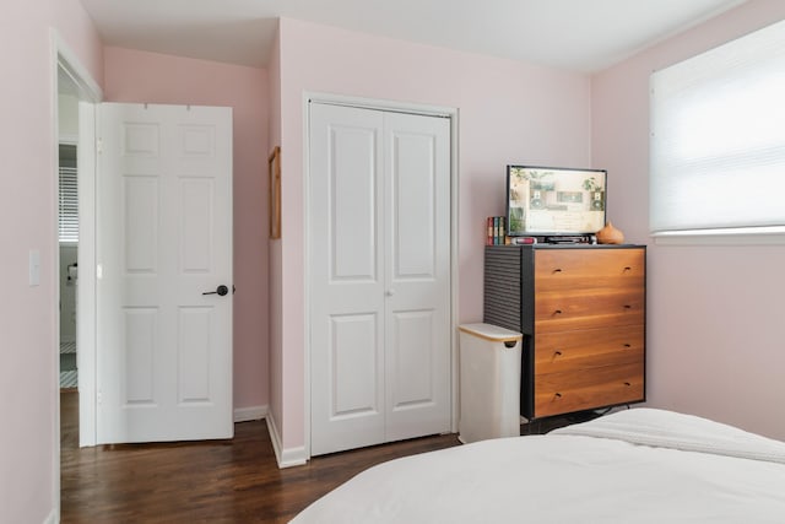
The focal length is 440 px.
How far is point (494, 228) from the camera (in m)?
2.998
